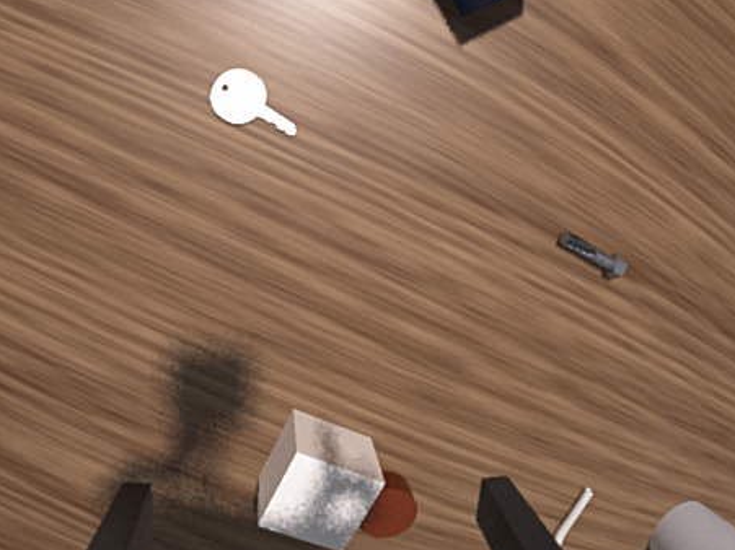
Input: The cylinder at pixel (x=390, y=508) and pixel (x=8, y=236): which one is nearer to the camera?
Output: Pixel (x=8, y=236)
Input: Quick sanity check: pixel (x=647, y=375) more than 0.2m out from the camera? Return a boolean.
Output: True
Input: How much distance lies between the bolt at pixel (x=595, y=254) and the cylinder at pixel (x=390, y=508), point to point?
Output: About 0.181m
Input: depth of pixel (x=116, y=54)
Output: About 0.263m
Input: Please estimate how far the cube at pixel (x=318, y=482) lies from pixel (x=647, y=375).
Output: About 0.218m
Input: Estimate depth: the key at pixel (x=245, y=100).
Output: About 0.276m
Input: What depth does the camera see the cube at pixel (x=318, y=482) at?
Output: About 0.279m
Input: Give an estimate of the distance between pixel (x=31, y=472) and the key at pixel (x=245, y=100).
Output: About 0.249m
